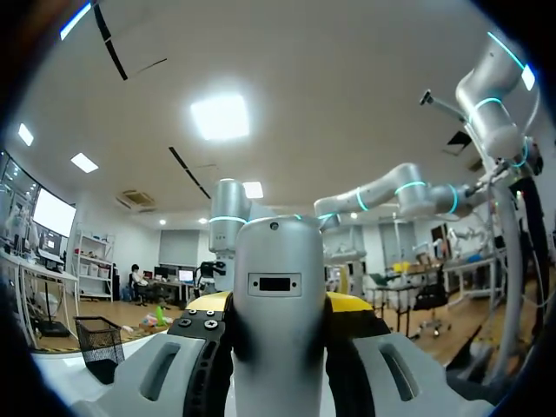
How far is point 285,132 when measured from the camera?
2141mm

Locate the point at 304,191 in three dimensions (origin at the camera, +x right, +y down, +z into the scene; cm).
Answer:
(44.1, -46.4, 362.7)

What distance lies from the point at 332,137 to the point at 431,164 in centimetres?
225.5

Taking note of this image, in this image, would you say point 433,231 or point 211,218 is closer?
point 211,218

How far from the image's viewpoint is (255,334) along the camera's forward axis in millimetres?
72

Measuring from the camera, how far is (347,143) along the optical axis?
233.3 centimetres

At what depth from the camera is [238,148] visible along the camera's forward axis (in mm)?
2381

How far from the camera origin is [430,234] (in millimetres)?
4360

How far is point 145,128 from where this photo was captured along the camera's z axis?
1.672m

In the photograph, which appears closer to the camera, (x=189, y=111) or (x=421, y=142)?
(x=189, y=111)

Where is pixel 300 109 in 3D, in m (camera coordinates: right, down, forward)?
(0.198, -1.169, 1.807)

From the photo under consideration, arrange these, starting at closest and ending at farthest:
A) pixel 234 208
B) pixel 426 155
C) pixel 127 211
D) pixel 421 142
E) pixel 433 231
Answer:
pixel 234 208 → pixel 421 142 → pixel 426 155 → pixel 127 211 → pixel 433 231

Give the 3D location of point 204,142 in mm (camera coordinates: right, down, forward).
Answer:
(-1035, -960, 2166)

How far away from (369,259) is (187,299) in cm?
517.6

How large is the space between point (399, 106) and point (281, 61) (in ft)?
4.780

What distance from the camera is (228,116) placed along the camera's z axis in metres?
1.758

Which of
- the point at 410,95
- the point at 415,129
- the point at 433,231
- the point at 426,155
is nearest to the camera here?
the point at 410,95

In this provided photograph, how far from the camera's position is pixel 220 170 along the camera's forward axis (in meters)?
2.824

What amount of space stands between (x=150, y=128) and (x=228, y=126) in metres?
1.060

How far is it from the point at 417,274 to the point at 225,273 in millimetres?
4304

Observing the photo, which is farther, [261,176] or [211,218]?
[261,176]

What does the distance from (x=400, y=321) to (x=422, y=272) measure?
153.6cm

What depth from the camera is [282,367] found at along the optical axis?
0.211ft
